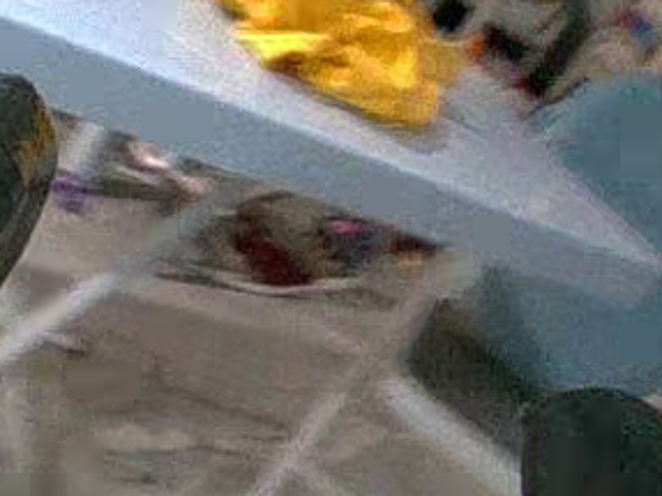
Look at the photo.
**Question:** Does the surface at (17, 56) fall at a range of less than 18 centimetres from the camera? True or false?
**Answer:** false

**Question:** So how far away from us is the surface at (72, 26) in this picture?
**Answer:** Seen from the camera, the surface at (72, 26) lies at a depth of 48.3 centimetres.

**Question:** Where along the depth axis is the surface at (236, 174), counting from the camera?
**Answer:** The distance between the lens and the surface at (236, 174) is 53.8 centimetres.

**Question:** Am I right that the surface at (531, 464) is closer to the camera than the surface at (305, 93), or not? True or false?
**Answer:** true

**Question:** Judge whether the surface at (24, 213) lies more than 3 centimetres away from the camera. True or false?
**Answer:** true

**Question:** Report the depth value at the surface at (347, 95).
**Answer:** The surface at (347, 95) sits 61.7 centimetres from the camera.

